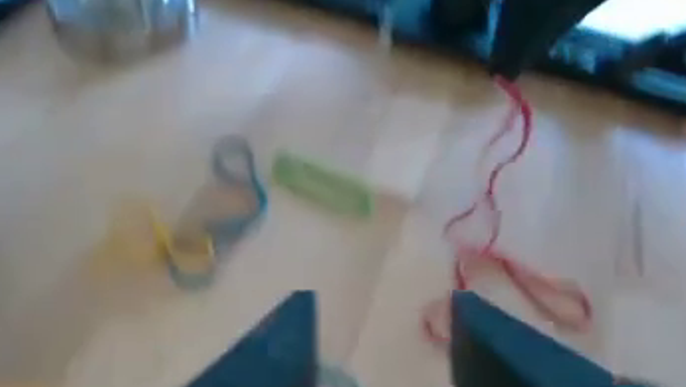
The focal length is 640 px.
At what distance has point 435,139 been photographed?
506 millimetres

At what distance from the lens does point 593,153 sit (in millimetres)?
517

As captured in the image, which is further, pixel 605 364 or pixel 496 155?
pixel 496 155

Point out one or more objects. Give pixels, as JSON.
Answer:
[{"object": "red rubber band", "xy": [504, 143]}]

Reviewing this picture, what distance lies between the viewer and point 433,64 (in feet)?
1.88

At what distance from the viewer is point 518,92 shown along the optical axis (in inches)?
22.00

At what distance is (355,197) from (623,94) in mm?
271

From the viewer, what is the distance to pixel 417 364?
37.4 centimetres

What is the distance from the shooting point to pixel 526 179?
48.8 centimetres

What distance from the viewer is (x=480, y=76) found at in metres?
0.57

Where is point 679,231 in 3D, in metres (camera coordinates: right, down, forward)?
(0.239, 0.027, 0.471)

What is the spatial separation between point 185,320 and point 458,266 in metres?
0.18

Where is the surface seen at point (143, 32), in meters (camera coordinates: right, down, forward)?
(-0.165, -0.132, 0.523)

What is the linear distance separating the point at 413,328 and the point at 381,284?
0.116 ft

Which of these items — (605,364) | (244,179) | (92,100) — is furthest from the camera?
(92,100)

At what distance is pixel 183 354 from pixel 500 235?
227 mm

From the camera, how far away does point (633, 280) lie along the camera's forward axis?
434 mm
